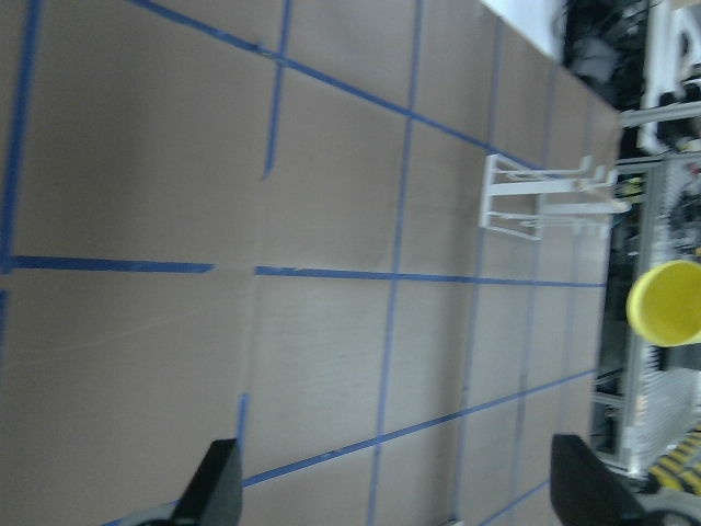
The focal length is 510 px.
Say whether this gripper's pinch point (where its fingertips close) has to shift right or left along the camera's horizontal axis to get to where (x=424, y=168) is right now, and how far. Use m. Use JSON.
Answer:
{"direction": "right", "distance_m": 0.087}

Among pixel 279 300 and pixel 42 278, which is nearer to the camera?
pixel 42 278

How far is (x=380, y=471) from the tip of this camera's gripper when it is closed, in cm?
57.2

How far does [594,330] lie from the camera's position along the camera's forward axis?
1.116 metres

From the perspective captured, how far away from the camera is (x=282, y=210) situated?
56.2 centimetres

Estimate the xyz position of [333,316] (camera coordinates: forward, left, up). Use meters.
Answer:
(0.619, 0.024, -0.062)

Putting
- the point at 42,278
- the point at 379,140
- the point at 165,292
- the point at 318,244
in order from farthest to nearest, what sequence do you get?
the point at 379,140, the point at 318,244, the point at 165,292, the point at 42,278

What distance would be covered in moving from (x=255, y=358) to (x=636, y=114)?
3.567 ft

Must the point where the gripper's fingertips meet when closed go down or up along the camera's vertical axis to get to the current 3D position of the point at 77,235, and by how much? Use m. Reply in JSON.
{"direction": "up", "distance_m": 0.083}

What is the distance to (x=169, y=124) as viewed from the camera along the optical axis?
0.475 m

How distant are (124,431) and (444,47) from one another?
2.077 feet

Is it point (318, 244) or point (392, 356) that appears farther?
point (392, 356)

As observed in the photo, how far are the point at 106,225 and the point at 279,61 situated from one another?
253mm

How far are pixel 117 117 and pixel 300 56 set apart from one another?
0.219 meters

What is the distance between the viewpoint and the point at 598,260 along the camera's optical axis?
3.623 ft

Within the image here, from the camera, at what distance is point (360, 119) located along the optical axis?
24.83 inches

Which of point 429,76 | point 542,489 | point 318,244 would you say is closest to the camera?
point 318,244

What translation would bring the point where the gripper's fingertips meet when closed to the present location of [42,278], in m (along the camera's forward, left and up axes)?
(0.253, 0.266, 0.046)

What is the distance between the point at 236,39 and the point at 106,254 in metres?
0.250

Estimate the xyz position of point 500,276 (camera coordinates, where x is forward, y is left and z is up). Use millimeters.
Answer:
(855, -246, -19)

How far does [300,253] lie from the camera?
58.2cm

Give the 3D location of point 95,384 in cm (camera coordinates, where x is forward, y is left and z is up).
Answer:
(44.4, 22.5, -10.4)

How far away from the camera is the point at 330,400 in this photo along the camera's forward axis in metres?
0.622

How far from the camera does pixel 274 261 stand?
559 millimetres

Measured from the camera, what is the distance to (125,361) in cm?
46.0

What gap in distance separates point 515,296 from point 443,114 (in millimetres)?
349

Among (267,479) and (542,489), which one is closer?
(267,479)
